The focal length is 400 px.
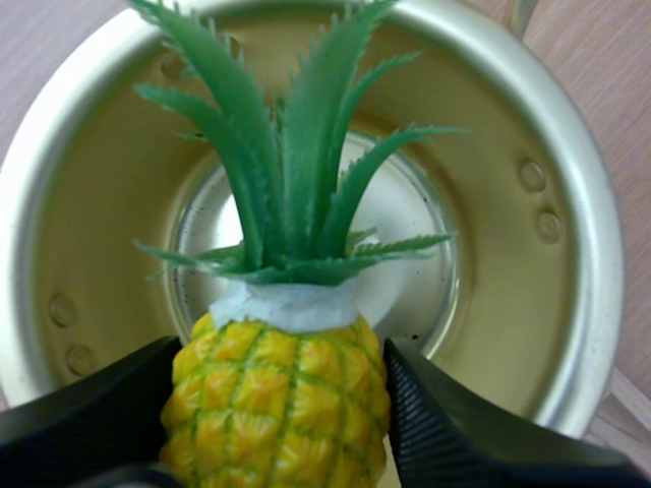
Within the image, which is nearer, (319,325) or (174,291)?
(319,325)

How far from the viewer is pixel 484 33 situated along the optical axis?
97mm

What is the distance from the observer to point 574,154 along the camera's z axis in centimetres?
9.5

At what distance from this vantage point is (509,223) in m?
0.124

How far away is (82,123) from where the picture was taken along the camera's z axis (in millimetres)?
105

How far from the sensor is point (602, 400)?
0.319 feet

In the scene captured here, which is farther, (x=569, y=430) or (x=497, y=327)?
(x=497, y=327)

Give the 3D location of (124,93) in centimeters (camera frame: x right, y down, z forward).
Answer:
(-5.6, -4.3, 10.8)

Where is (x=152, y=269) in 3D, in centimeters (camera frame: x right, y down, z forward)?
(-7.0, 0.9, 15.6)

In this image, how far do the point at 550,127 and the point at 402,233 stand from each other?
8.0 centimetres

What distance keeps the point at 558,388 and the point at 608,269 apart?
0.032m

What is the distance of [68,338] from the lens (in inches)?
4.46

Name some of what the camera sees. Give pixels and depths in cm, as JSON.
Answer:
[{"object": "pineapple", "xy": [280, 407], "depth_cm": 7.8}]

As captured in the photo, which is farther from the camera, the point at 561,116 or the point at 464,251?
the point at 464,251

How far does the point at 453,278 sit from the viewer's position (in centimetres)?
16.3

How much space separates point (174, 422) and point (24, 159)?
0.079m

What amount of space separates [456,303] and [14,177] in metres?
0.153

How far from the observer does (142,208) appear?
0.144 m
